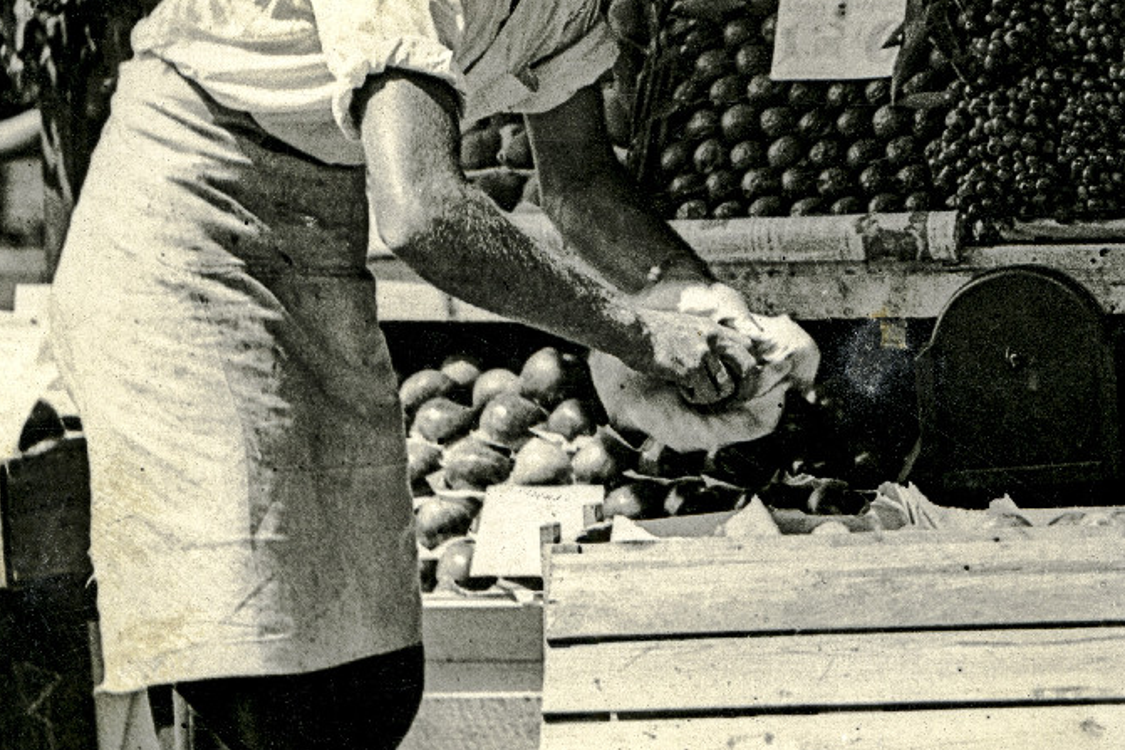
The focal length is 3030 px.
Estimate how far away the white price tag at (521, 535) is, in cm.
487.1
